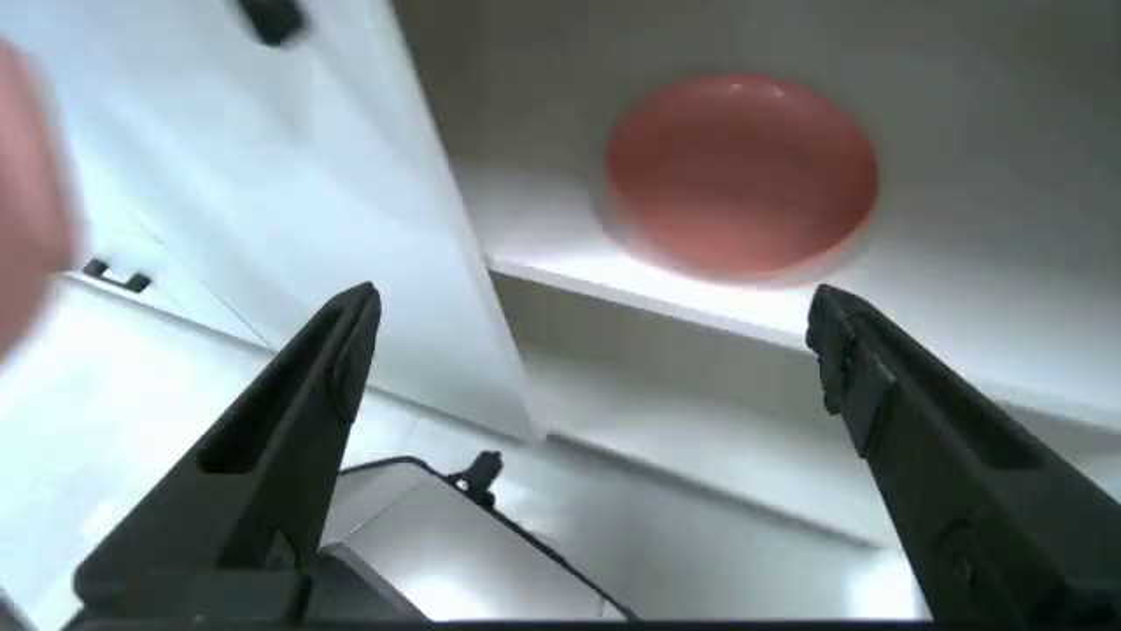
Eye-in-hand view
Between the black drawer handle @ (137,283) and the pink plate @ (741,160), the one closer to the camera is the pink plate.
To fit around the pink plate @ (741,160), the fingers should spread 0.147 m.
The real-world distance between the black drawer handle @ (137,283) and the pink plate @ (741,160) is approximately 0.719 m.
